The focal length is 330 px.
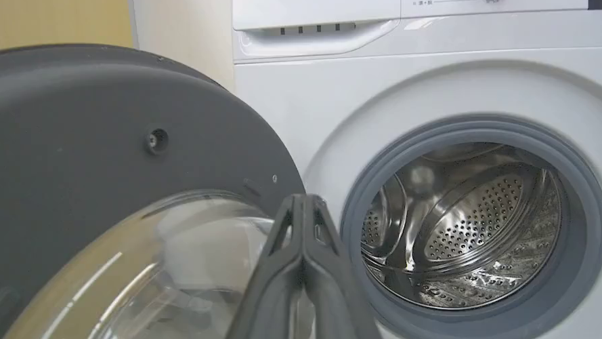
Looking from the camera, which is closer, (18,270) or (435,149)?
(18,270)

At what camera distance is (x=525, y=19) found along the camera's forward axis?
1.153 feet

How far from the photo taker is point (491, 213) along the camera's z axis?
0.69 m

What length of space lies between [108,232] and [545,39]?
0.44 m

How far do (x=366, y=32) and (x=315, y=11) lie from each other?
6.5 cm

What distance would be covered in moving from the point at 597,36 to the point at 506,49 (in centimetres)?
9.5

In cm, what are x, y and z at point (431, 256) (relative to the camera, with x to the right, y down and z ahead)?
(32.6, 21.7, 80.9)

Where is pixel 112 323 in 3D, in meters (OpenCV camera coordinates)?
(-0.092, 0.075, 0.160)

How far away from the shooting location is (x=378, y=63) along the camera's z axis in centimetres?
38.4

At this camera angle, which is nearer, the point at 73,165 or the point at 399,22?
the point at 73,165

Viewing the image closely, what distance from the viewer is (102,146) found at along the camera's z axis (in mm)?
170

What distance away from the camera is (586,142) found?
14.46 inches

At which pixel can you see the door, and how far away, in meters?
[49, 173], 0.151 meters

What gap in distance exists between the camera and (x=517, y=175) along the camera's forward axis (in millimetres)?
651

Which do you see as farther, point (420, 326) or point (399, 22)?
point (420, 326)

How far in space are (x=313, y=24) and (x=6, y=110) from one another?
331 mm

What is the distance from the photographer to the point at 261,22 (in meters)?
0.41

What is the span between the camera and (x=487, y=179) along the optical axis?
69.2 cm
